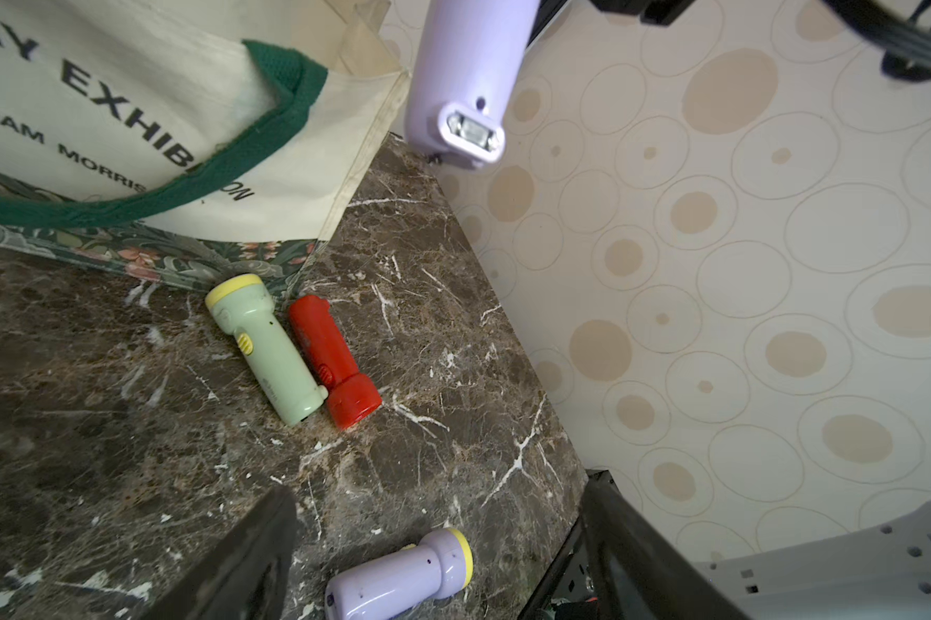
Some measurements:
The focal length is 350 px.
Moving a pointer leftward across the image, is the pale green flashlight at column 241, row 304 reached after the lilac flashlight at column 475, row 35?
Yes.
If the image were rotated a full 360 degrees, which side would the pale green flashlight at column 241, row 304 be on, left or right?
Left.
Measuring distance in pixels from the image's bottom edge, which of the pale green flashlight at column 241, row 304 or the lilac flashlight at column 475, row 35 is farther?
The lilac flashlight.
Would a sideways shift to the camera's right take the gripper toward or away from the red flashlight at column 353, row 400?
Away from.
